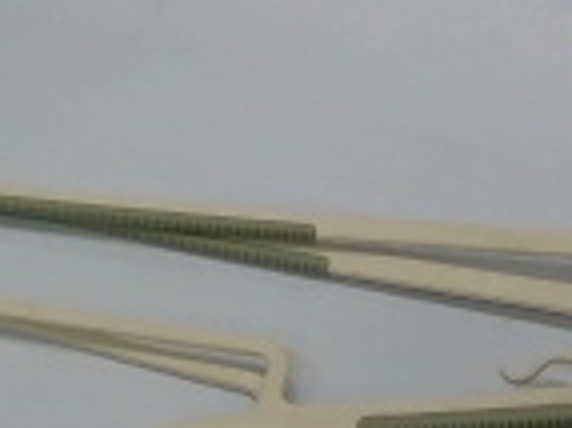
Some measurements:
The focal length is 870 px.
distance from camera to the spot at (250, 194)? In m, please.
0.328 metres

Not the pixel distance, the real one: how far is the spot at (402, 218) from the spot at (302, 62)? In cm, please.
11.5 centimetres

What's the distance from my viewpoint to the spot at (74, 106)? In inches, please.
15.1 inches

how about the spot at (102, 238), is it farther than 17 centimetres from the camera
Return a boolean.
True

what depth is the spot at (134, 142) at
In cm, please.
35.9 centimetres

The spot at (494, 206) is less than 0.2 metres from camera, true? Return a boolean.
False

